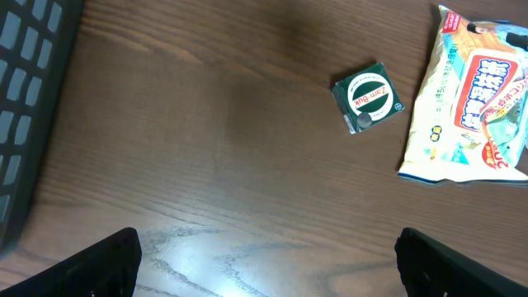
Q: lateral offset of the black basket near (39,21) from the end effector's fingertips. Left 19.5 centimetres
How far the fingers are from the dark green packet? Approximately 25.4 centimetres
What distance along the pointing axis separates the jaws from the black basket? Approximately 18.2 centimetres
Compute the up-down displacement of the black basket from the gripper's pointing axis in the gripper's own frame. Up 7.0 centimetres
